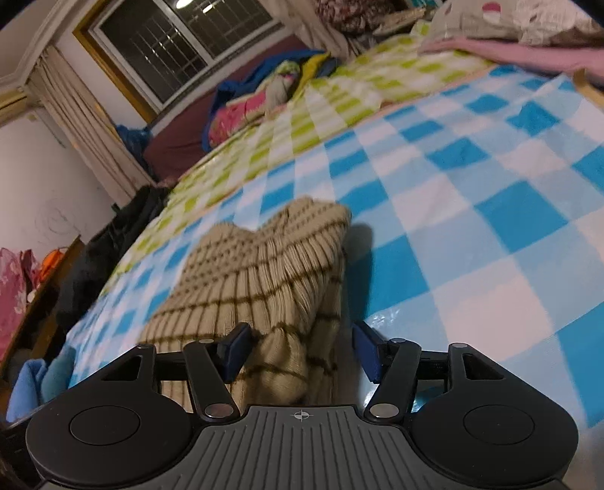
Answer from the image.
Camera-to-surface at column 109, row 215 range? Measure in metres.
2.11m
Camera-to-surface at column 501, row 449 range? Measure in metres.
0.04m
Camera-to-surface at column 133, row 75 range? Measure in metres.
1.77m
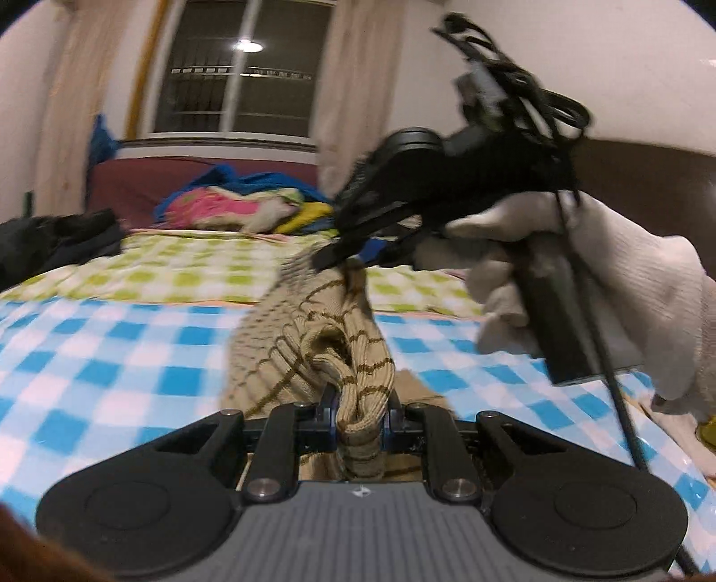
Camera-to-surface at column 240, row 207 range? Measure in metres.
1.59m
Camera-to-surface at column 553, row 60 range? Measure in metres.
1.01m
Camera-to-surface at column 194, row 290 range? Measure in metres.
0.58m
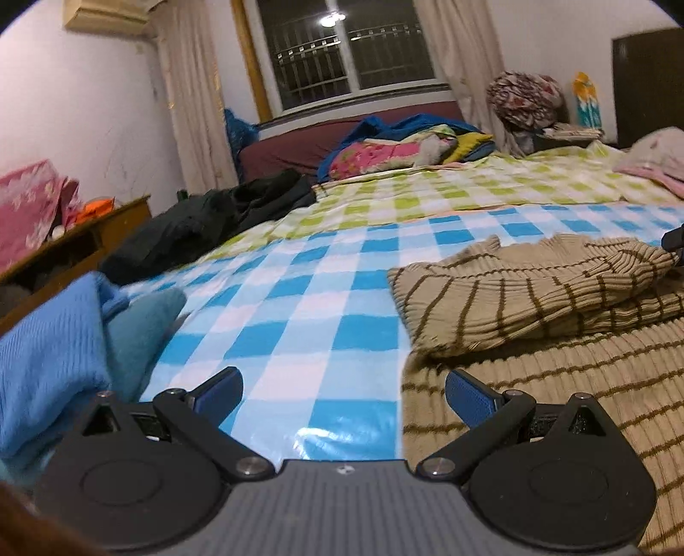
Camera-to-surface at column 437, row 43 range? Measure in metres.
1.55m
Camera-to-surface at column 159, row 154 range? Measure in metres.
1.90m
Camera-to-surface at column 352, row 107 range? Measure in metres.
1.97m
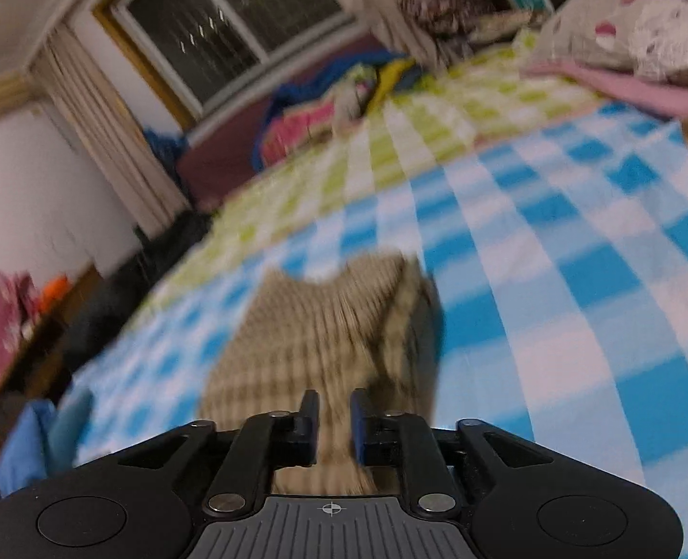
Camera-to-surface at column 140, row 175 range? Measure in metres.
2.12m
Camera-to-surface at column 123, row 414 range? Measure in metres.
0.46m
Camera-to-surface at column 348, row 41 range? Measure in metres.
1.76m
